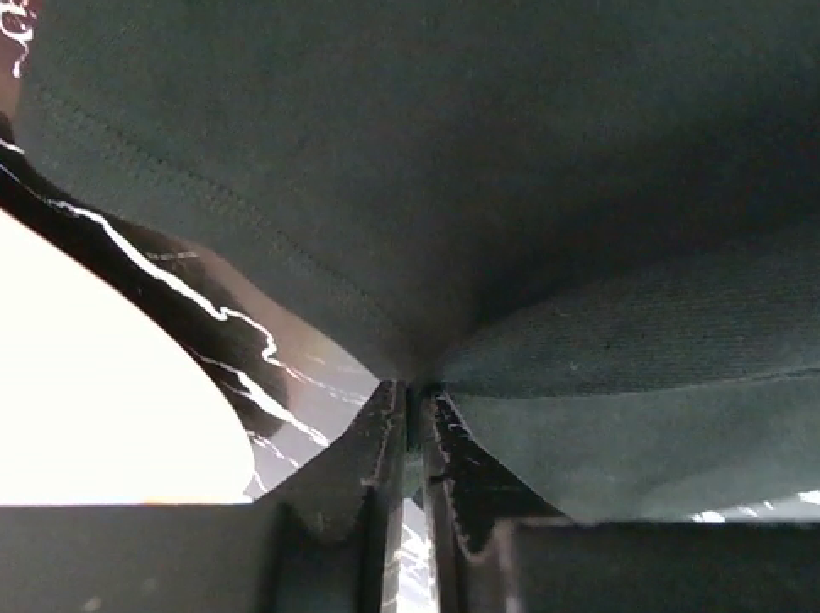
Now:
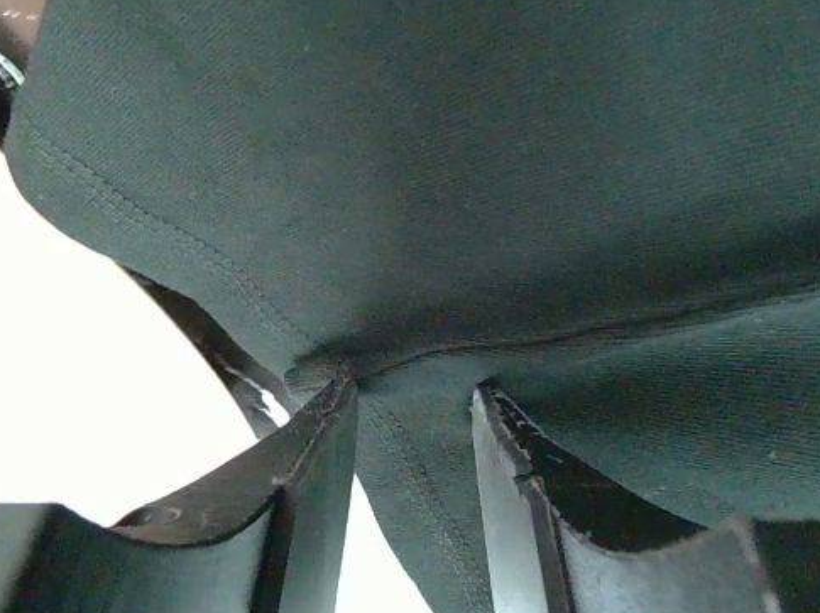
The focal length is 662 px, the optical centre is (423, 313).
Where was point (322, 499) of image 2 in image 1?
on the gripper
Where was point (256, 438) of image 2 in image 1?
[243, 419]
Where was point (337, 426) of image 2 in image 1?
on the gripper
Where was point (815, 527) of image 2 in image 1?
on the gripper
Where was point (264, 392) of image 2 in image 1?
[242, 374]
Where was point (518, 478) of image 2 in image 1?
on the gripper
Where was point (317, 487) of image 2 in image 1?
on the gripper
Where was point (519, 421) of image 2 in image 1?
on the gripper
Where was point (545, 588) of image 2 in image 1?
on the gripper
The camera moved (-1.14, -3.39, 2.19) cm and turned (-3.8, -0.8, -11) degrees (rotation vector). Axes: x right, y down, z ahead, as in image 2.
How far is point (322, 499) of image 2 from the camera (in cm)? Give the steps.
Same point in image 1: it moves with the camera, so can't triangulate
Depth by eye ≈ 10.2 cm
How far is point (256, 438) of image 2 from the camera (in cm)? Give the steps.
Same point in image 1: (243, 419)
Lens distortion: small
Without the rotation = (243, 419) rotated by (3.8, 0.8, 11) degrees = (241, 339)
Parallax in y = 339 − 438 = -99 px
Pixels from centre = 339 − 313 = 26 px
Depth = (focal length × move down − pixels from centre × move ahead) / parallax = (662 × (-3.39) − 26 × 2.19) / (-99) = (-2244.18 − 56.94) / (-99) = -2301.12 / (-99) = 23.2 cm
